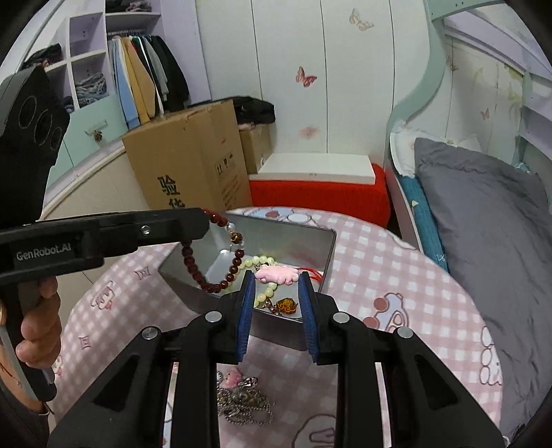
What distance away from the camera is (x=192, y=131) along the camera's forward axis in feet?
2.077

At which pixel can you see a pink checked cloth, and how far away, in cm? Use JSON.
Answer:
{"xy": [380, 276], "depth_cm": 21.3}

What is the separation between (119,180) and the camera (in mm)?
772

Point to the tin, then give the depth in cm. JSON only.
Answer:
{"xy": [311, 241], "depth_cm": 20.3}

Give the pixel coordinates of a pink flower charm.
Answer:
[278,275]

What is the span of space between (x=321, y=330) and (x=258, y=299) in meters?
0.138

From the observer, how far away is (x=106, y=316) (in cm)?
19.6

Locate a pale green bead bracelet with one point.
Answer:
[264,291]

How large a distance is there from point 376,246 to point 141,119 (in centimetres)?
113.5

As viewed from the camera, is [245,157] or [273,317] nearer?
[273,317]

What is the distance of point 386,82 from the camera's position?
87.5 centimetres

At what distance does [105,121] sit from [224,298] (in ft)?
3.641

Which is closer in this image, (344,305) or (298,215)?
(344,305)

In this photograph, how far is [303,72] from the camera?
97.7cm

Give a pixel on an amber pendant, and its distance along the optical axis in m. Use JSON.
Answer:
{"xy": [286, 305], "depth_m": 0.197}

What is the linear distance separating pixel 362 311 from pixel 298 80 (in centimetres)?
122.9

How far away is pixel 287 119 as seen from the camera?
1191mm

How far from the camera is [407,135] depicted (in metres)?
0.954

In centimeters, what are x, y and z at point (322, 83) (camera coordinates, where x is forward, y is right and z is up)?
(99.5, 26.3, 79.5)

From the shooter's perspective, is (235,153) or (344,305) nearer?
(344,305)

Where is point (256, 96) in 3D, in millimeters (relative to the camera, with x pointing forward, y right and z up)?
(1133, -115, 780)

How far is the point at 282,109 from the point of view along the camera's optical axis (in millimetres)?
1156

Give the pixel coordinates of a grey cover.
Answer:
(483, 224)
